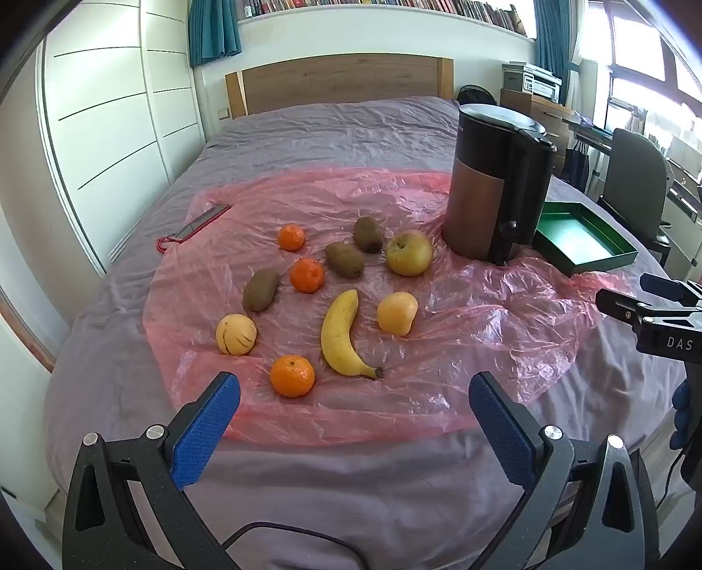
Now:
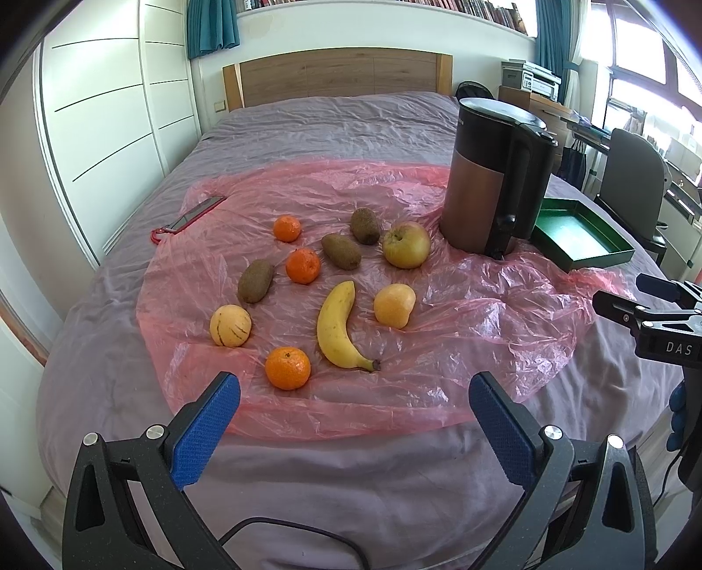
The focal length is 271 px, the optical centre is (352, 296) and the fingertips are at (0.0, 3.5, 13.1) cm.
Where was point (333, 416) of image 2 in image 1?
[336, 422]
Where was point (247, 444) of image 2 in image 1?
[253, 450]
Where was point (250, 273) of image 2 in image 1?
[255, 282]
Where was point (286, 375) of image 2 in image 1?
[290, 383]
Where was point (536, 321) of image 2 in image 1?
[538, 327]
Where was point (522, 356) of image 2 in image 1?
[524, 362]
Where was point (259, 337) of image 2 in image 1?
[264, 346]
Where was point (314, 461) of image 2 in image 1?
[318, 466]
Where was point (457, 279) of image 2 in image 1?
[459, 286]
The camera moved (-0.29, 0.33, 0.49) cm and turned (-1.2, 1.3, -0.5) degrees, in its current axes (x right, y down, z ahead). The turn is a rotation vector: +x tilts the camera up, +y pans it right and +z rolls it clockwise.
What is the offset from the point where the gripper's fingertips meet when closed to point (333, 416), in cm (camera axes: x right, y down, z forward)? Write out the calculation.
In image 1: (336, 422)
Lens distortion: small
Corrected for the turn = (336, 422) rotated by (1.2, -1.3, 0.5) degrees = (329, 415)
Disparity in x = 329 - 333 = -4 px, too small to triangulate
Depth by eye ≈ 21.5 cm
Right of the camera ≈ -1.6 cm
Down from the camera ≈ 10.2 cm
Offset = (right, down, depth) - fingertips = (-1.6, 10.2, 21.5) - (0.0, 3.5, 13.1) = (-1.6, 6.7, 8.4) cm
Between the fingers? no
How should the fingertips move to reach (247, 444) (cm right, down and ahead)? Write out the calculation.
In image 1: (253, 450)
Lens distortion: too large to triangulate
Depth by eye ≈ 19.6 cm
Right of the camera ≈ -9.1 cm
Down from the camera ≈ 12.8 cm
Offset = (right, down, depth) - fingertips = (-9.1, 12.8, 19.6) - (0.0, 3.5, 13.1) = (-9.1, 9.3, 6.5) cm
Between the fingers? no
